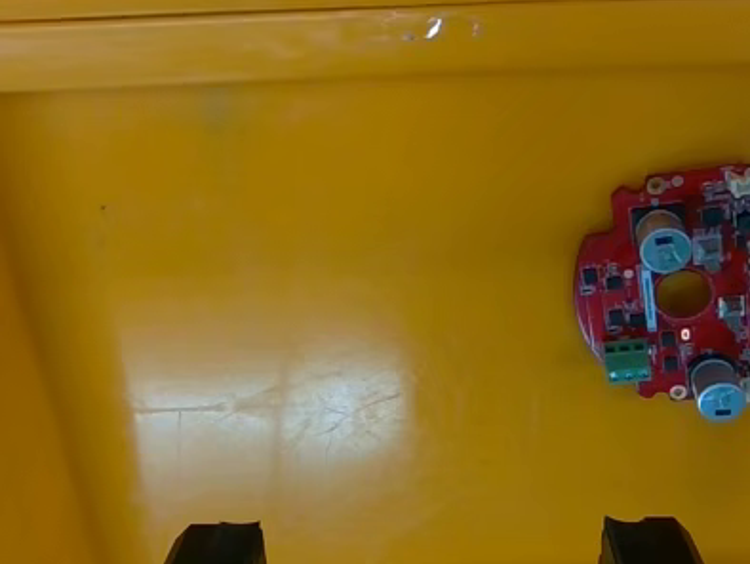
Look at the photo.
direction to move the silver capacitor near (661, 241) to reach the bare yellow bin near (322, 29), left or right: left
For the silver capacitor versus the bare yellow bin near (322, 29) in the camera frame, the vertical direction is down.
